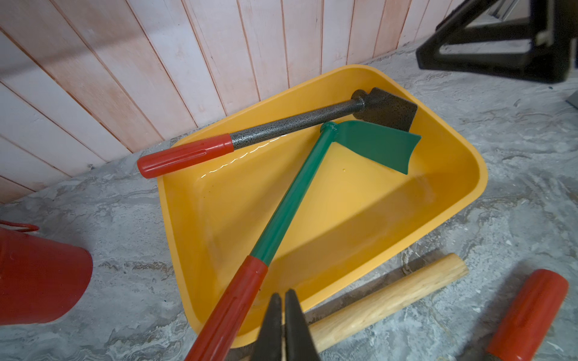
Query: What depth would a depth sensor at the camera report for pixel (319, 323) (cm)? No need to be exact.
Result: 22 centimetres
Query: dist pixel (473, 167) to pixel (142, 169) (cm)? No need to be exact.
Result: 34 centimetres
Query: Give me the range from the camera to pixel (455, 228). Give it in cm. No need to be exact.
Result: 26 centimetres
